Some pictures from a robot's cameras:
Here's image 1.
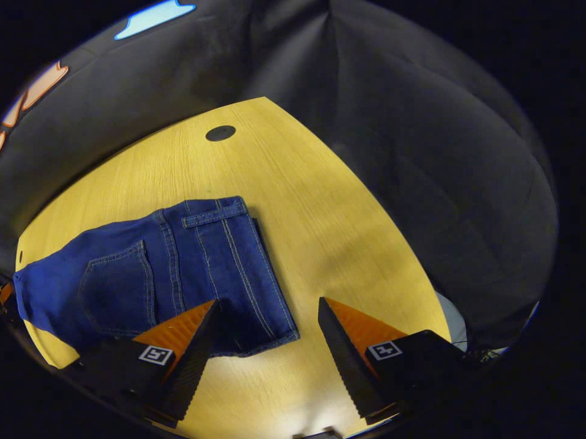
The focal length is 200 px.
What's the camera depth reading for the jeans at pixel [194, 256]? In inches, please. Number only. 6.1
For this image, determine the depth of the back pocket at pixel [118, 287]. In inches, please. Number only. 5.0
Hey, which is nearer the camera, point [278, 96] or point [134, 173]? point [134, 173]
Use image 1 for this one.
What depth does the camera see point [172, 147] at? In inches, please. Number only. 10.8
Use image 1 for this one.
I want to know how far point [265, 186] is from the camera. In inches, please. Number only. 8.5
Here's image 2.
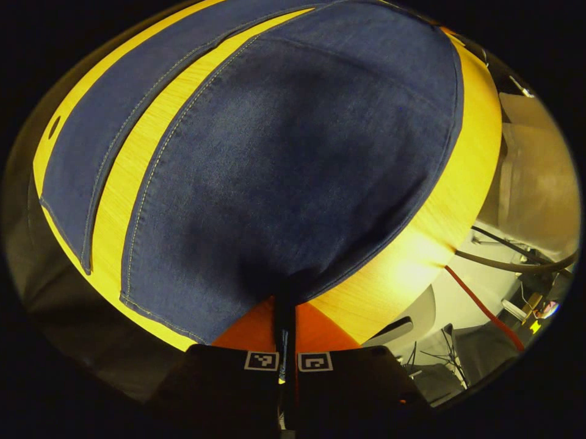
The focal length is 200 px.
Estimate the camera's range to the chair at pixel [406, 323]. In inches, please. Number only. 9.7
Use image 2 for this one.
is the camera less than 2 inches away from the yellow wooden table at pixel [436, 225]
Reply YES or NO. NO
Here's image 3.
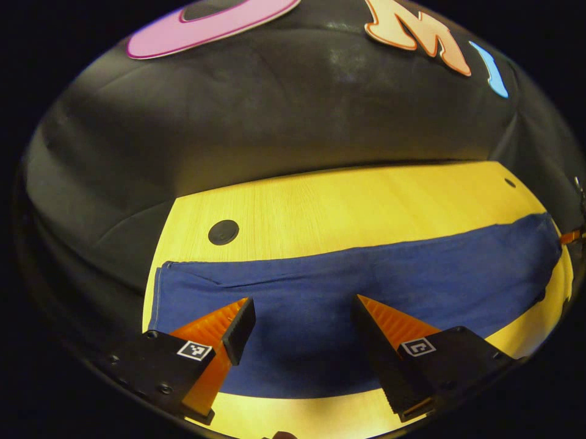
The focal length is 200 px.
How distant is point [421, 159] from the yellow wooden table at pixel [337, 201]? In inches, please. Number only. 9.8
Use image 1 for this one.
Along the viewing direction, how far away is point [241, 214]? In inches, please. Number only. 6.9
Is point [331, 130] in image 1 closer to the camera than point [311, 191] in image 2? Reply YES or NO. NO
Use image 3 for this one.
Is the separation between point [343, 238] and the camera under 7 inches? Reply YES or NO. NO
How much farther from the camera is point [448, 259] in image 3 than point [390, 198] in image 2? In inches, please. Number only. 3.9
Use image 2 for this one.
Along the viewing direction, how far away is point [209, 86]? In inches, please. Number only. 4.0
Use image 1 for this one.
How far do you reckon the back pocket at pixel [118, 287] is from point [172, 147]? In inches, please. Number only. 10.7
